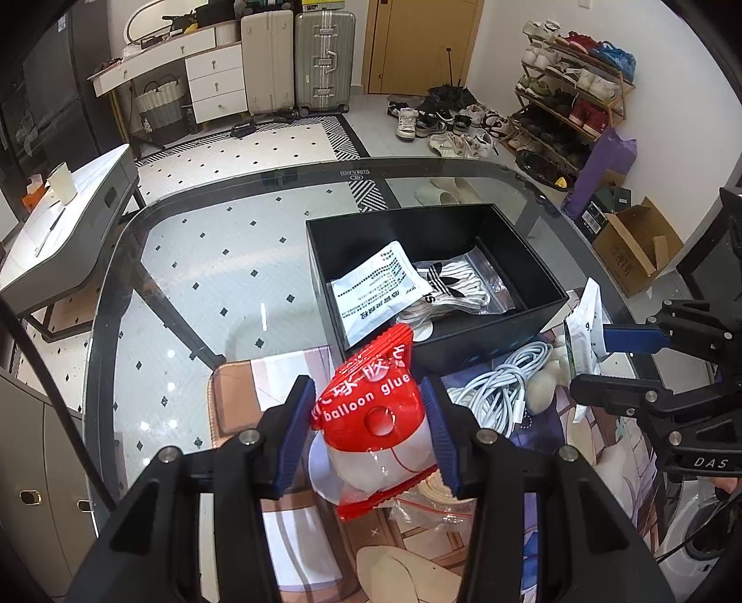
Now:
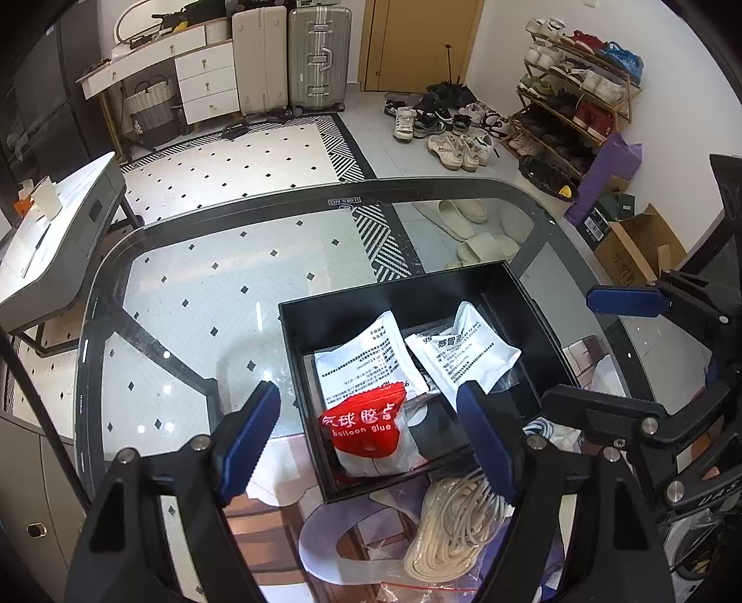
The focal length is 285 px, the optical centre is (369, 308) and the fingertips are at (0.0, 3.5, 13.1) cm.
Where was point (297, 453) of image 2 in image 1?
[312, 364]
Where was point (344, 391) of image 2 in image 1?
[358, 306]
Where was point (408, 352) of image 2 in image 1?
[414, 269]
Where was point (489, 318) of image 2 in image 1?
[485, 258]
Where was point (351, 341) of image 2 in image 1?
[363, 263]
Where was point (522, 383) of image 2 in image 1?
[518, 307]
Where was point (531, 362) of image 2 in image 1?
[523, 287]
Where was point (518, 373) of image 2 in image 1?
[514, 299]
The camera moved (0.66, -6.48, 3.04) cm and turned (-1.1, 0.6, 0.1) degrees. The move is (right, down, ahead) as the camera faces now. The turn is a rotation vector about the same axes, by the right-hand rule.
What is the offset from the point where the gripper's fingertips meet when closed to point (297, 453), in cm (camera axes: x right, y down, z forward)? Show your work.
In image 1: (312, 364)
Lens distortion: too large to triangulate
Estimated depth ≈ 18.2 cm
Right of the camera ≈ -5.1 cm
Down from the camera ≈ 10.5 cm
From the fingertips = (right, down, depth) − fingertips = (-5.1, 10.5, 18.2) − (0.0, 3.5, 13.1) = (-5.1, 7.0, 5.1) cm
Is that point where the fingertips would close? no
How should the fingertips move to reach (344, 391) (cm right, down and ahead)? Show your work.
In image 1: (358, 306)
Lens distortion: small
With the camera's turn undone = (358, 306) rotated by (1.1, -0.6, -0.1) degrees = (355, 301)
Shift in y = 301 − 391 = -90 px
Pixels from centre = 301 − 308 = -7 px
Depth = (focal length × move down − pixels from centre × move ahead) ÷ shift = (285 × (-6.48) − (-7) × 3.04) ÷ (-90) = (-1846.8 − (-21.28)) ÷ (-90) = -1825.52 ÷ (-90) = 20.3 cm
Right of the camera ≈ -1.8 cm
Down from the camera ≈ 6.2 cm
From the fingertips = (right, down, depth) − fingertips = (-1.8, 6.2, 20.3) − (0.0, 3.5, 13.1) = (-1.8, 2.7, 7.2) cm
Is that point where the fingertips would close? no
